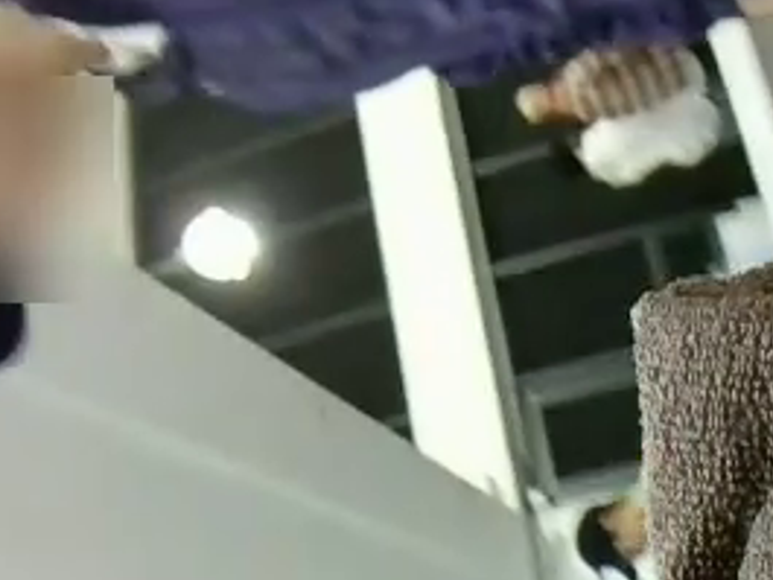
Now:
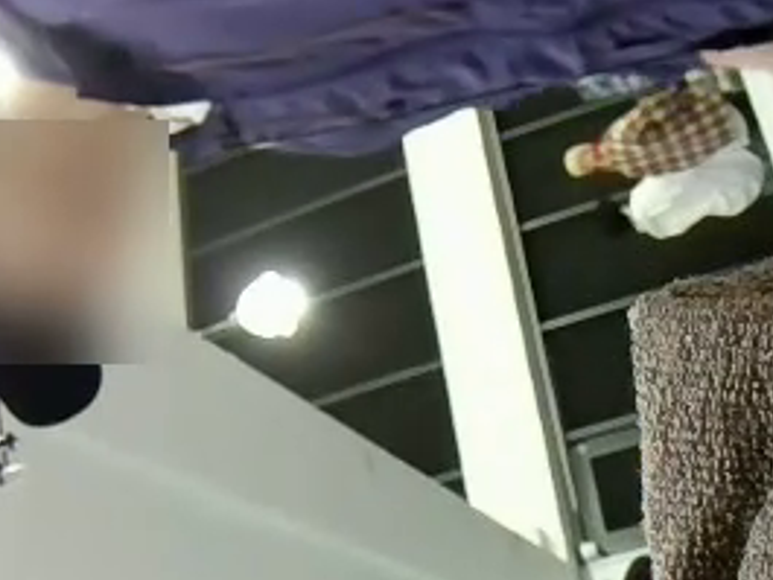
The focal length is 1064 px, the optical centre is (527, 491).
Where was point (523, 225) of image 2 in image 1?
[476, 169]
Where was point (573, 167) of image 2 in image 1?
[527, 109]
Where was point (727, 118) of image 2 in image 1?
[684, 63]
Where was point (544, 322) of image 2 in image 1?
[495, 267]
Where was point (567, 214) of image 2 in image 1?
[520, 157]
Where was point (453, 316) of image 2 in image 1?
[404, 260]
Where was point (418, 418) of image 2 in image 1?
[365, 361]
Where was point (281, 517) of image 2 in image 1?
[229, 463]
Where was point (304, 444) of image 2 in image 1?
[253, 389]
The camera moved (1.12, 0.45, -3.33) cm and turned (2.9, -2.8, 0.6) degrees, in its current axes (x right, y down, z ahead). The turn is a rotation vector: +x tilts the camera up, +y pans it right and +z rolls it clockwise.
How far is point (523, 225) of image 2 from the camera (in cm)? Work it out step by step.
Match in image 1: (476, 169)
Lens distortion: too large to triangulate
Depth by eye ≈ 687.6 cm
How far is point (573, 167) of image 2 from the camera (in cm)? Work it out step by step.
Match in image 1: (527, 109)
Lens distortion: too large to triangulate
Depth by eye ≈ 574.8 cm
